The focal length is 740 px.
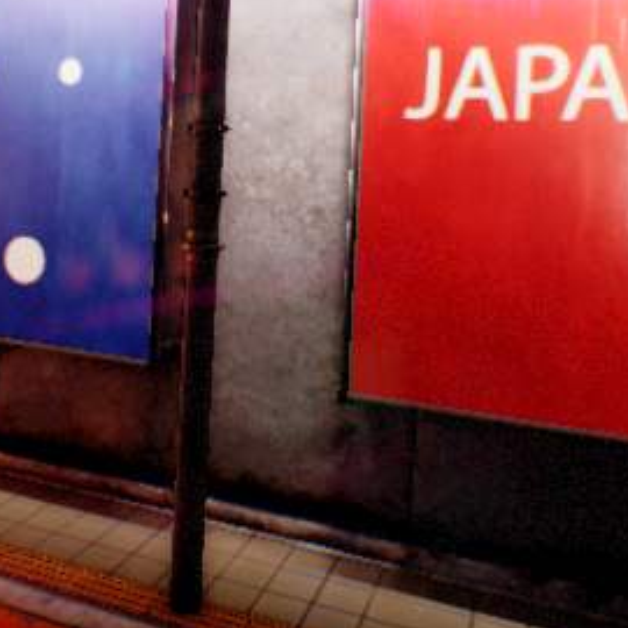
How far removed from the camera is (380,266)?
5.28 m

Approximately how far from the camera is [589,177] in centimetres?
482

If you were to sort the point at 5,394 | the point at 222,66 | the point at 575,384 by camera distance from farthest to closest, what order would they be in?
the point at 5,394, the point at 575,384, the point at 222,66

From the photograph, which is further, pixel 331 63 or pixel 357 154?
pixel 331 63

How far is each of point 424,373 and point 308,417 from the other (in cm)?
136

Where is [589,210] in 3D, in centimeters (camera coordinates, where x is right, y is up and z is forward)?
(171, 69, 485)

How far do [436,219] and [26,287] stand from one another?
343 cm

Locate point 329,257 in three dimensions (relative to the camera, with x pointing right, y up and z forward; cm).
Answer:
(10, 50, 606)

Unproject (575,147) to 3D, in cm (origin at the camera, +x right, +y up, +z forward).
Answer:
(164, 109, 481)

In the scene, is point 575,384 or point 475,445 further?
point 475,445

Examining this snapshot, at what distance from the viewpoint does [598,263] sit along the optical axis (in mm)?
4899

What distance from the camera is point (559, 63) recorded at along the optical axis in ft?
15.6

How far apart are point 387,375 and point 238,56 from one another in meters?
2.86

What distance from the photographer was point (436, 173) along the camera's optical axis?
200 inches

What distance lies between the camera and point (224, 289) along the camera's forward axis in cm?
636

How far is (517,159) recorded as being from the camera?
4914mm

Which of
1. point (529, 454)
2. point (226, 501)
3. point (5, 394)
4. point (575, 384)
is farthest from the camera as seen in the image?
point (5, 394)

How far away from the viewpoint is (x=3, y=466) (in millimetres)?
7114

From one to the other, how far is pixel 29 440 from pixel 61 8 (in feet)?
13.2

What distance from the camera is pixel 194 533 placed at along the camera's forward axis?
5122 millimetres

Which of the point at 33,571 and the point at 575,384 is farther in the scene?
the point at 33,571

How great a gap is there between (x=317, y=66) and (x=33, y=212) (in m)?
2.68

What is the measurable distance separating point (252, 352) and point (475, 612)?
2393 mm
